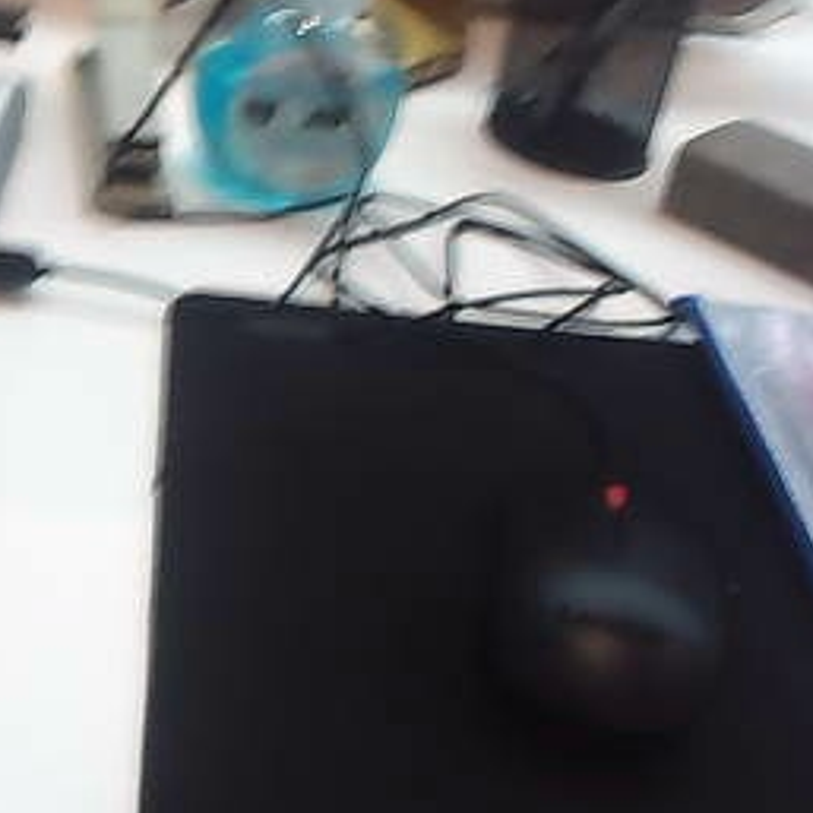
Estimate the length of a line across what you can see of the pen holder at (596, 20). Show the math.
Actual size ≈ 7.7 cm
Edges: (512, 20), (668, 73)
Size in the image = √((668 − 512)² + (73 − 20)²) = 165 px
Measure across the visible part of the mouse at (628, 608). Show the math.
Actual size ≈ 6.1 cm
Edges: (491, 608), (722, 608)
Size in the image = 722 − 491 = 231 px
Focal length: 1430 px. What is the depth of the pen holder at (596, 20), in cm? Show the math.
Depth = focal length × actual size ÷ size in the image = 1430 × 7.7 ÷ 165 = 66.7 cm
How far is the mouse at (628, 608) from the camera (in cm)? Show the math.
Depth = focal length × actual size ÷ size in the image = 1430 × 6.1 ÷ 231 = 37.8 cm
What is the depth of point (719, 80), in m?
0.84
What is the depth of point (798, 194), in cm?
62.5
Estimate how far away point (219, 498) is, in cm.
43.1
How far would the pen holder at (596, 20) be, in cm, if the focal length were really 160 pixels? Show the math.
Depth = focal length × actual size ÷ size in the image = 160 × 7.7 ÷ 165 = 7.5 cm
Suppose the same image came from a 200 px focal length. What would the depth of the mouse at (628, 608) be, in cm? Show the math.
Depth = focal length × actual size ÷ size in the image = 200 × 6.1 ÷ 231 = 5.3 cm
